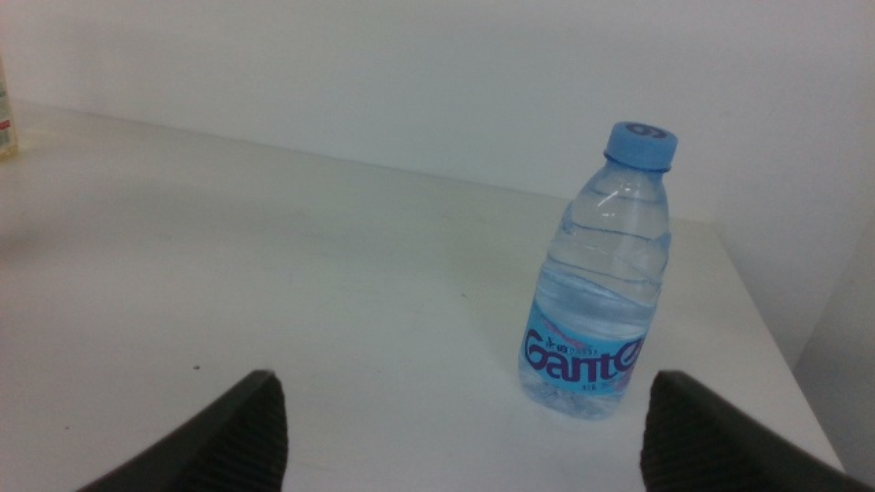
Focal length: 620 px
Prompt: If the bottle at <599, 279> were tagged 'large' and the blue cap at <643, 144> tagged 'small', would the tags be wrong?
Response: No

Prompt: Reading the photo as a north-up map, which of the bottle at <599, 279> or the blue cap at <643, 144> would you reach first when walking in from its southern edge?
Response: The bottle

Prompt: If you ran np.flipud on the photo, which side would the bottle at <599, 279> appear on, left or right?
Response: Right

